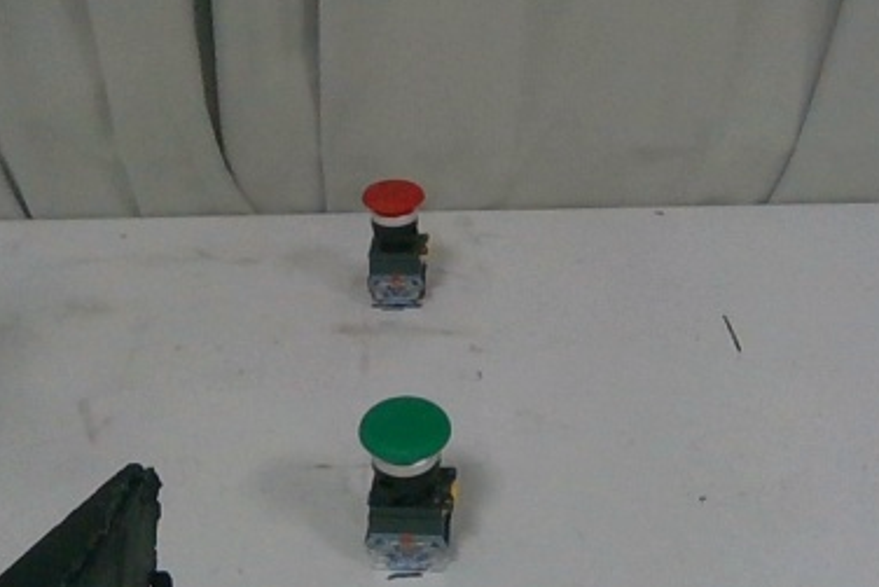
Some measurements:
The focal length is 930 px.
Q1. Relative to the hand, does the green button seen at (403, 429) fall on the left or right?
A1. left

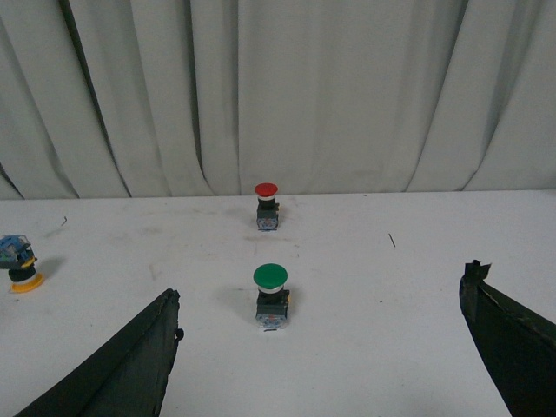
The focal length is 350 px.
Q2. Relative to the hand, does the green button seen at (271, 275) fall on the left or right?
A2. left

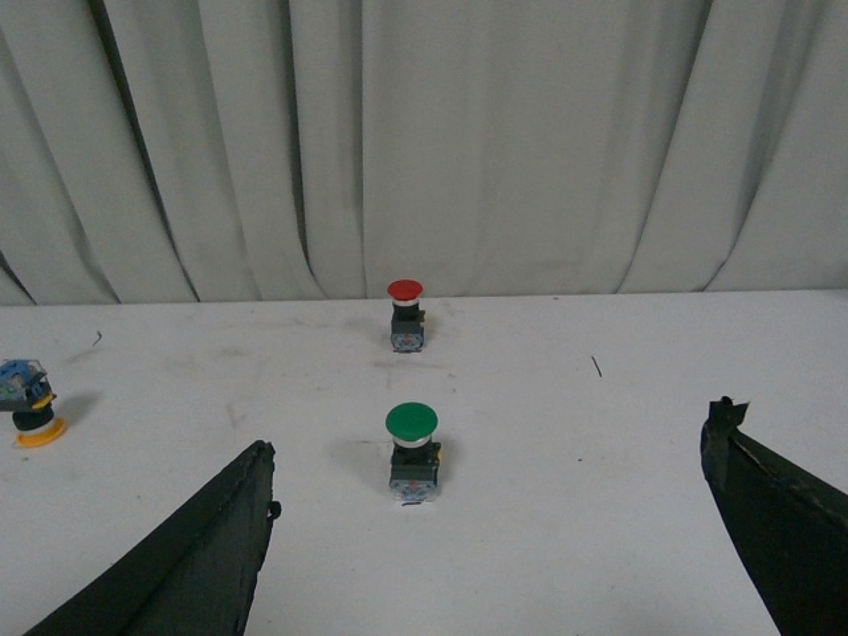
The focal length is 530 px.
Q3. Relative to the hand, does the green button seen at (411, 420) fall on the left or right?
A3. left

